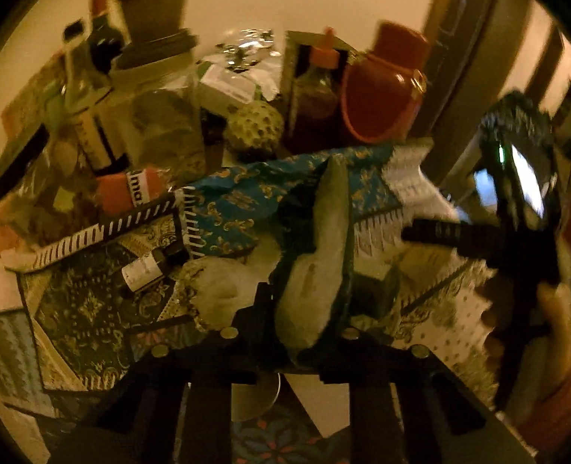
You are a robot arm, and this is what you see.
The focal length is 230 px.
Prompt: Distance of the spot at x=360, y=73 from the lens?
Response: The camera is 20.9 cm from the spot at x=360, y=73.

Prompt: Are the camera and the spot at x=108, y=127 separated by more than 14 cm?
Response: yes

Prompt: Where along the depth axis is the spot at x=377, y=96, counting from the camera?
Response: 21.3 cm from the camera.

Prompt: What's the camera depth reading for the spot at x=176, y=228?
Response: It's about 22.0 cm away.

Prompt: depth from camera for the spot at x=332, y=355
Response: Maybe 7.3 cm.

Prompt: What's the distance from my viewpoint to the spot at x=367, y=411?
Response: 4.4 cm from the camera.

